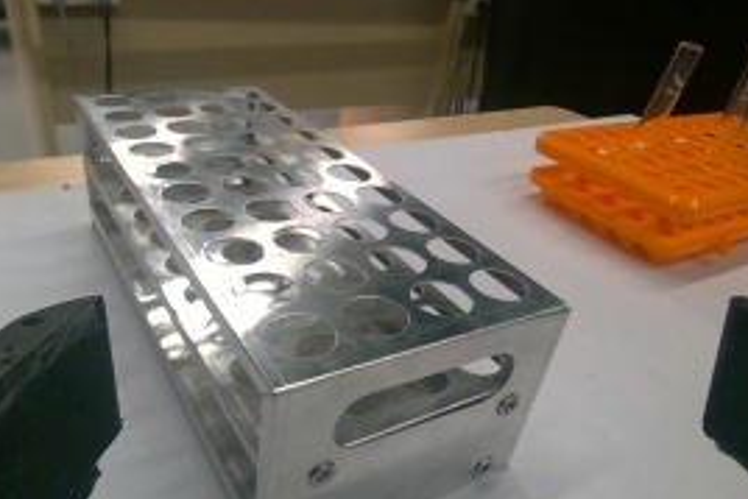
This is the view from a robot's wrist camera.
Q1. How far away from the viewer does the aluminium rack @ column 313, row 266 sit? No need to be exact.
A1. The z-distance from the camera to the aluminium rack @ column 313, row 266 is 19 centimetres.

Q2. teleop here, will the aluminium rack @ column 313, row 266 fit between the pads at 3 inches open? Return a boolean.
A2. false

